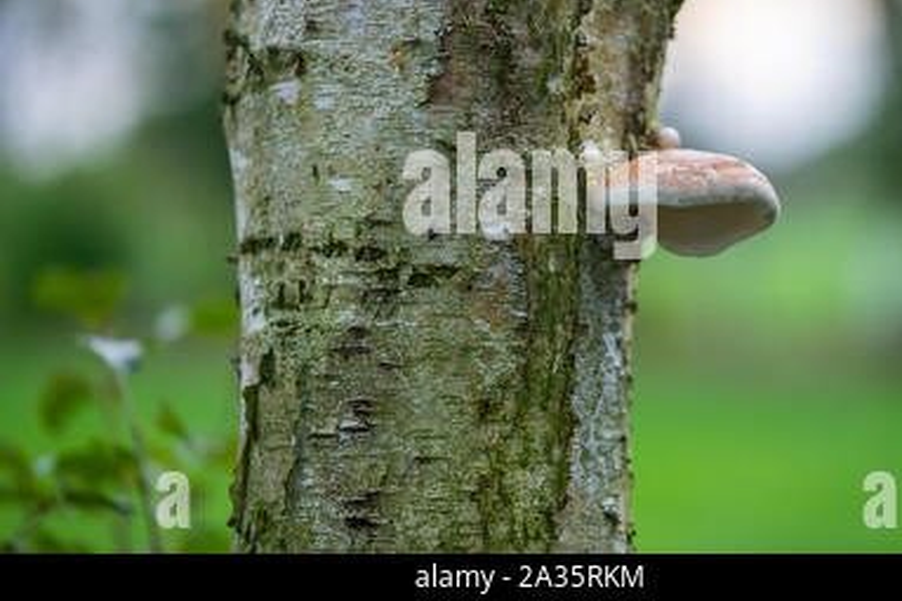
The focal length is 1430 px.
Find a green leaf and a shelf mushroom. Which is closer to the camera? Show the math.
Green leaf: at (78, 293), depth ~ 100.7 cm
Shelf mushroom: at (693, 196), depth ~ 86.0 cm
Depths: 86.0 < 100.7
Answer: shelf mushroom
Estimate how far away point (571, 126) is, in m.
0.851
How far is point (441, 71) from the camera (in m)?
0.824
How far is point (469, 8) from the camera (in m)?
0.828
